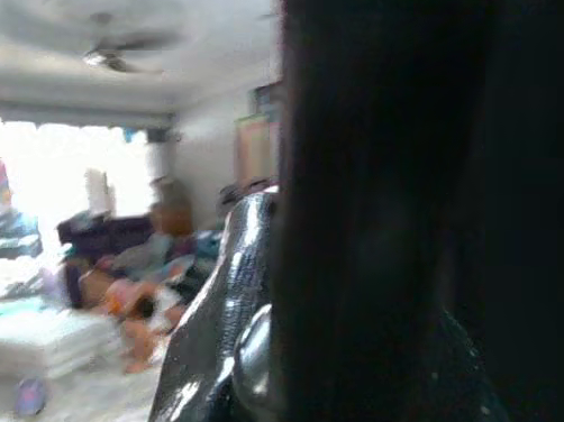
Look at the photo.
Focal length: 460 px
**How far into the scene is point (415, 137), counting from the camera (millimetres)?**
58 mm, roughly.

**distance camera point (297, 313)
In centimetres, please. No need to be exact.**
It's roughly 7 cm from the lens.

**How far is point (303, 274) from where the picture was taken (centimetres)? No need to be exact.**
About 6 cm from the camera.

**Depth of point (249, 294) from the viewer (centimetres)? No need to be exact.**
About 7 cm.

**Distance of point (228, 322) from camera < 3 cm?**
nope

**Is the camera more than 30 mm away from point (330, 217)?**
yep

